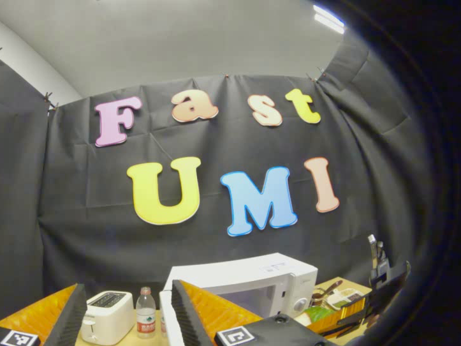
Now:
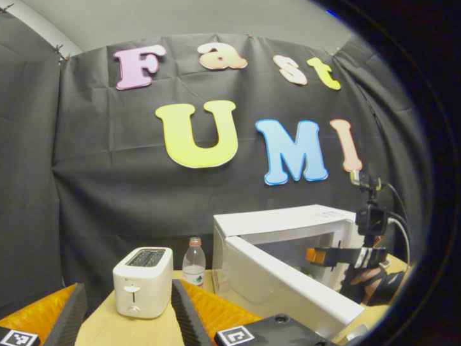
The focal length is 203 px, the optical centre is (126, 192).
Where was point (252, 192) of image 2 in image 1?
[216, 243]
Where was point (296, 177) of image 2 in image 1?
[261, 227]
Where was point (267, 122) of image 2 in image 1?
[233, 175]
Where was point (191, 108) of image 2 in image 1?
[159, 167]
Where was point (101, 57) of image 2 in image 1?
[84, 109]
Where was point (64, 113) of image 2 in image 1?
[49, 168]
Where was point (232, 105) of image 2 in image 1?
[198, 161]
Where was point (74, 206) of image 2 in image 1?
[55, 252]
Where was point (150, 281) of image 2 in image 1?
[105, 317]
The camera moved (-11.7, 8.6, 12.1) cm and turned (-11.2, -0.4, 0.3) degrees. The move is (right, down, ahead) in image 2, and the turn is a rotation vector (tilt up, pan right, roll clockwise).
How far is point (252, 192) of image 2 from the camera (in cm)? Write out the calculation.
In image 1: (216, 243)
Lens distortion: too large to triangulate
Estimated depth ≈ 70.6 cm
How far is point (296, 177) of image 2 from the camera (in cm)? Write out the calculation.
In image 1: (261, 227)
Lens distortion: too large to triangulate
Estimated depth ≈ 64.6 cm
